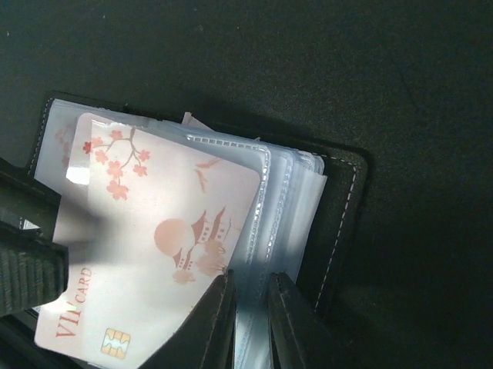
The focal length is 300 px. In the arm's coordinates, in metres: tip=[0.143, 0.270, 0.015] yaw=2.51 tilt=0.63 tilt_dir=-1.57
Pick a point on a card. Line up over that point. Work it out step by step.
Card: pixel (173, 201)
Where the gripper would land: (252, 290)
Error right in the picture ~ -0.021 m
Error up in the picture ~ 0.028 m
Picture right, in the arm's axes = (cos(yaw), sin(yaw)) = (cos(2.51), sin(2.51)) = (-0.807, 0.590)
Picture up, in the arm's axes = (-sin(yaw), cos(yaw)) = (-0.590, -0.807)
Move = error right * picture right + error up * picture up = -0.021 * (-0.807, 0.590) + 0.028 * (-0.590, -0.807) = (0.000, -0.035) m
Target = tip + move = (0.143, 0.270) + (0.000, -0.035) = (0.143, 0.235) m
Distance to move = sqrt(0.000**2 + (-0.035)**2) = 0.035 m
Lined up already (within 0.02 m)? 0.035 >= 0.02, so no
